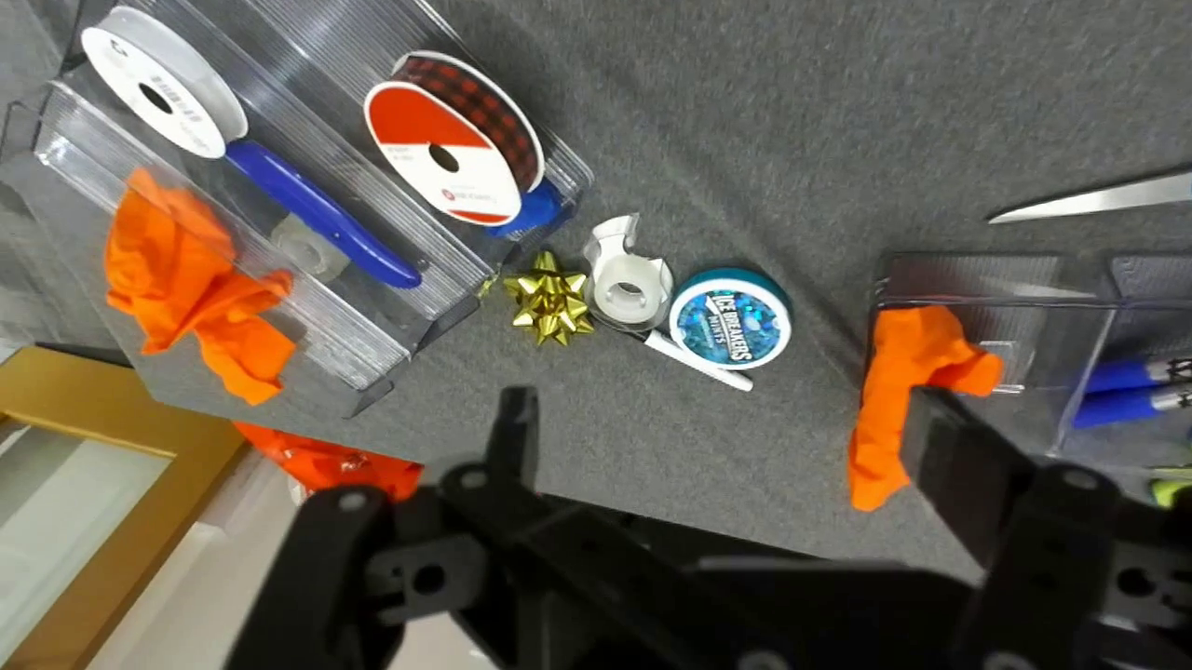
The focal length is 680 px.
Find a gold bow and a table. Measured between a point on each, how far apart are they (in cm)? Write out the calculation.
Gold bow: pixel (548, 297), depth ≈ 46.1 cm
Table: pixel (726, 101), depth ≈ 35.6 cm
Difference across the image ≈ 13.9 cm
Depth difference = 46.1 − 35.6 = 10.5 cm
Distance = √(difference across the image² + depth difference²) = √(13.9² + 10.5²) = 17.4 cm
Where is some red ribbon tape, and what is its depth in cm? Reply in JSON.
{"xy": [456, 136], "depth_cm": 35.4}
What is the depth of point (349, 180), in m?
0.439
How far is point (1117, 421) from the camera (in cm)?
38.2
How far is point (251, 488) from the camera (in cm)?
216.1
